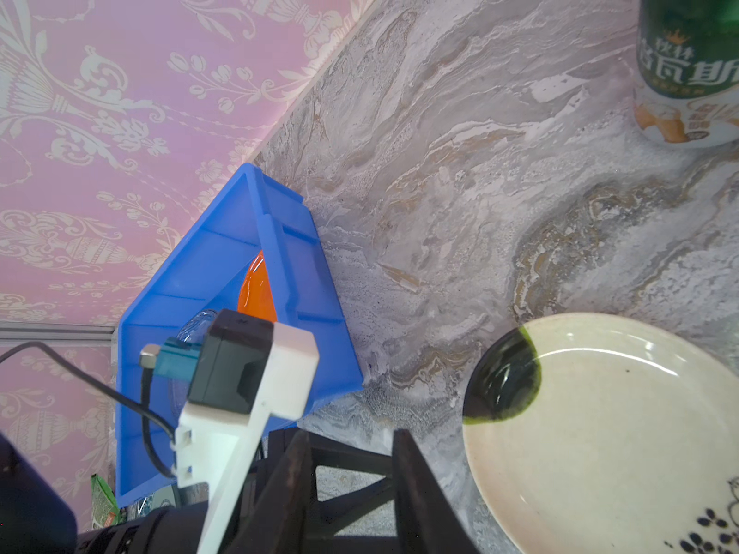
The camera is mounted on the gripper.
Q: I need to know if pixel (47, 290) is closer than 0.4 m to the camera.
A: nope
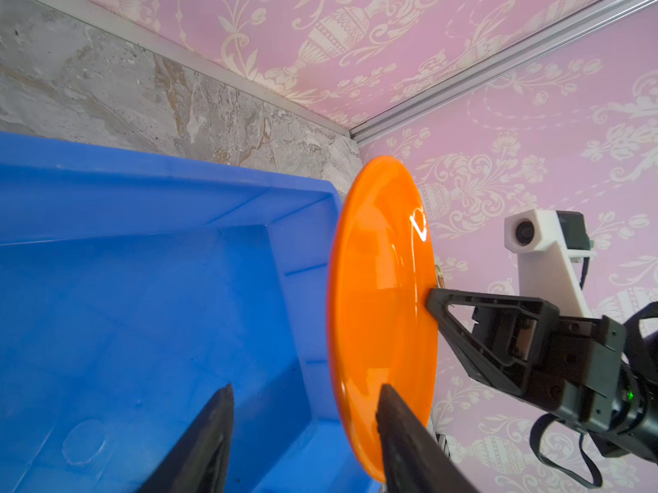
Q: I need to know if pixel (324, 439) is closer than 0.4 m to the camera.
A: yep
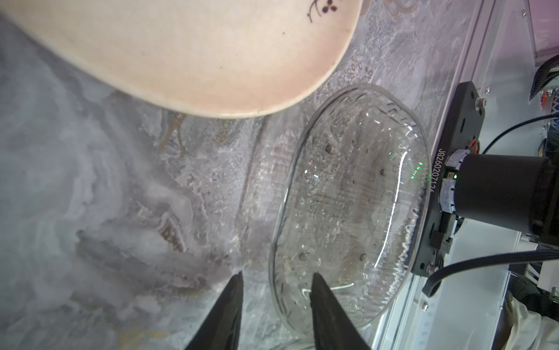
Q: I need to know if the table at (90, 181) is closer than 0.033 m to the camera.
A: nope
